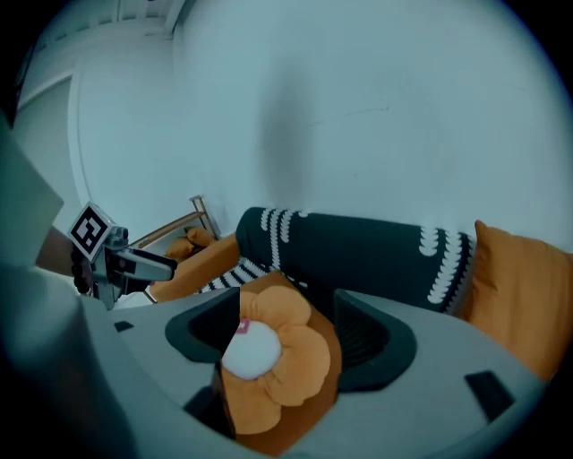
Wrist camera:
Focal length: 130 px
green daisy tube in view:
No.
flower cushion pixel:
(273, 350)
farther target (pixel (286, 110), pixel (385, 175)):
Pixel (286, 110).
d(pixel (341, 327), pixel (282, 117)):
538 mm.
